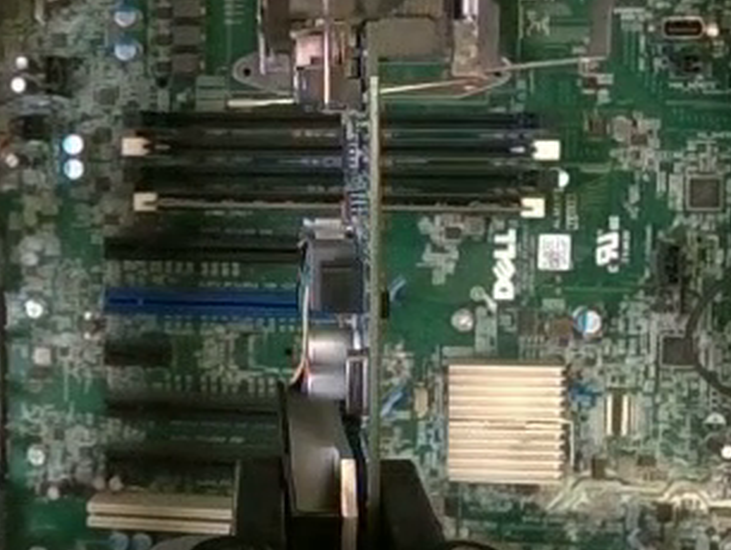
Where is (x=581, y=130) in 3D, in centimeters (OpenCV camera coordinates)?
(7.7, -5.3, 34.7)

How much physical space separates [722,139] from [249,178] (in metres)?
0.170

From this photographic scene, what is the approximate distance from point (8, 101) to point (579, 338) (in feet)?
0.762

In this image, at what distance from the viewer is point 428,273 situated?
355 mm

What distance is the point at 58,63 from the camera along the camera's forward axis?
34.0cm

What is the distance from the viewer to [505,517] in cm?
36.5

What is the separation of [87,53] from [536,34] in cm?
16.8

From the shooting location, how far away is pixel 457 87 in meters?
0.345

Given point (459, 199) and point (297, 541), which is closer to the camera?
point (297, 541)

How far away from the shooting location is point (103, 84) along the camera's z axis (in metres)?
0.347

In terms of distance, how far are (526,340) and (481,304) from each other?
0.069ft

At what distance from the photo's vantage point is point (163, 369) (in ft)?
1.182

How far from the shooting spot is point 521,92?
1.134 feet

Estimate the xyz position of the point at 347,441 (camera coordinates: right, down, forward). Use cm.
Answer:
(-0.3, 2.5, 14.5)

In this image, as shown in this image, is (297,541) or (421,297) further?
(421,297)

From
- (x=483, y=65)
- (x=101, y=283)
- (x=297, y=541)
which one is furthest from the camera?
(x=101, y=283)

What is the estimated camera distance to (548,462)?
35.9cm

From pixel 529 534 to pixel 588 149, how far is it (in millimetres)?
144

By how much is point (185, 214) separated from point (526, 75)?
0.447 ft

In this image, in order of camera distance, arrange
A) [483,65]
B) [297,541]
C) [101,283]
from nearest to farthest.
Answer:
[297,541] → [483,65] → [101,283]

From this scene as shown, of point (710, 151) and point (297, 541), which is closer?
point (297, 541)

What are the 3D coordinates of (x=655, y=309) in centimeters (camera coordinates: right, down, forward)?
(10.4, 1.2, 35.5)

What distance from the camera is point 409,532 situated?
123 millimetres
